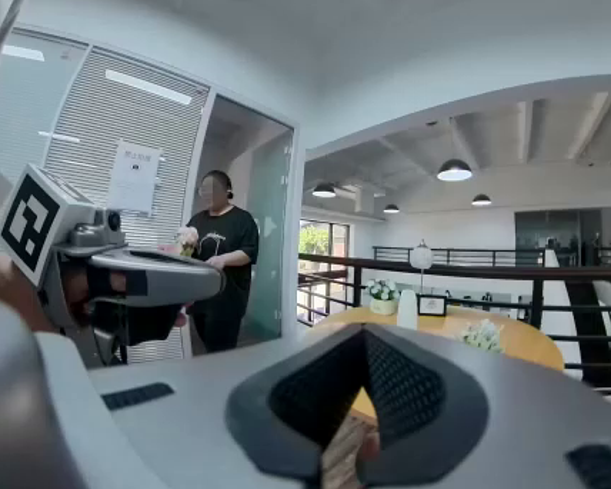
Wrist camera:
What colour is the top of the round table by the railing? yellowish-orange
How much deeper does the vase seen at (408, 310) sit in the image than the flowers seen at (484, 338)? The vase seen at (408, 310) is 0.6 feet farther back.
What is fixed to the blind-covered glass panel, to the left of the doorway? a paper sign
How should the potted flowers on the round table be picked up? by the pot, keeping it upright
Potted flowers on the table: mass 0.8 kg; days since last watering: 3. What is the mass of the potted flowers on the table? 0.8 kg
Estimate the true distance between the vase seen at (408, 310) and point (274, 36). It's about 9.3 feet.
Of point (399, 142) and point (274, 36), which one is farther from the camera? Point (399, 142).
Find the distance between point (468, 219) and the camera. About 16.1 feet.
